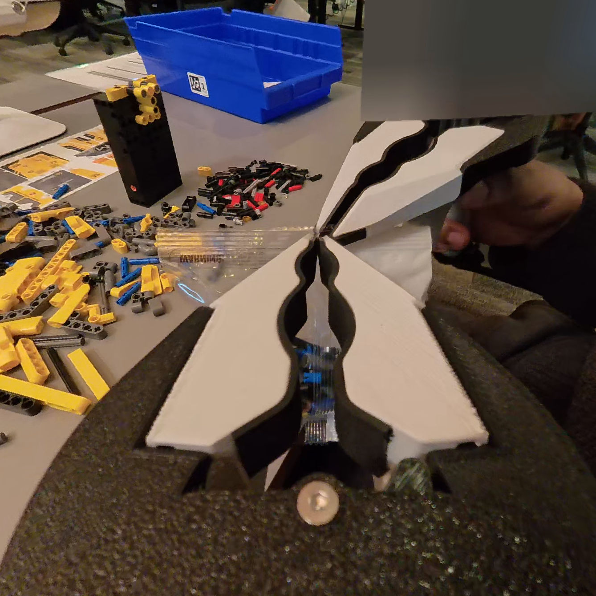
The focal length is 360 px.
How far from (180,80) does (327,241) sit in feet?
1.977

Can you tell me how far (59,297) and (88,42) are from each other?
4686mm

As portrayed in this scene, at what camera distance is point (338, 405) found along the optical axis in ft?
0.247

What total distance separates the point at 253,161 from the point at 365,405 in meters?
0.419

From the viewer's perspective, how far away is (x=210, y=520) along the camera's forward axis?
5.3 cm

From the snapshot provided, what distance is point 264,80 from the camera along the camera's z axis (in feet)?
2.266

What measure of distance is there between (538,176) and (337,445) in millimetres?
206

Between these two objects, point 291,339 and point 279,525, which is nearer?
point 279,525

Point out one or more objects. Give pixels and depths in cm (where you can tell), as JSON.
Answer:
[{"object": "clear plastic bag", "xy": [217, 254]}, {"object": "tall black block", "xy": [139, 147], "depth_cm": 34.0}, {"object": "blue bin", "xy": [236, 55], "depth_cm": 47.1}]

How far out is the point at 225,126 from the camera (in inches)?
20.80

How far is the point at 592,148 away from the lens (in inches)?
70.15

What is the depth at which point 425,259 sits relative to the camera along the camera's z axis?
0.164 metres

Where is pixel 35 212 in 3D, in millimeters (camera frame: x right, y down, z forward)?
(-251, -84, 357)

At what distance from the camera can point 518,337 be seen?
1.112ft

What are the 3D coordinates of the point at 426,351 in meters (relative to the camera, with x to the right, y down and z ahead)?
(0.030, 0.012, 0.082)

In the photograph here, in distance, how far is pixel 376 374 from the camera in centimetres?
7.7
